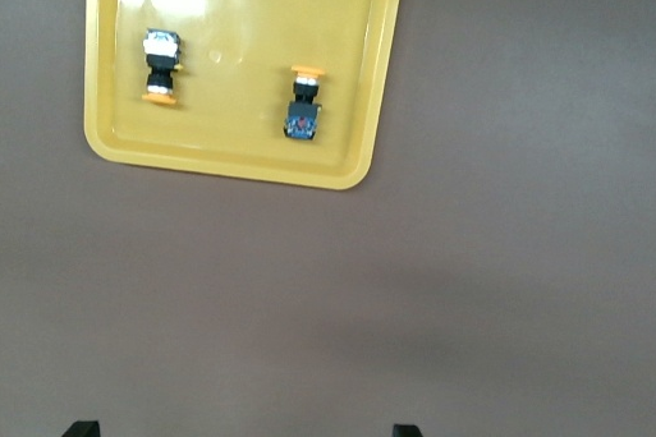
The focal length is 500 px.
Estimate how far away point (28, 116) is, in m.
0.586
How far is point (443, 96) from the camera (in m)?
0.587
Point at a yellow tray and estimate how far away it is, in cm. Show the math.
Pixel: (253, 10)
Opposite edges: (86, 61), (387, 68)
Apparent span = √((387 − 86)² + (68 − 61)²) = 301 px
Real span ≈ 33.5 cm
Depth = focal length × real span ÷ apparent span = 500 × 33.5 ÷ 301 = 55.6 cm
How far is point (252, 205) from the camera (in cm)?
62.1
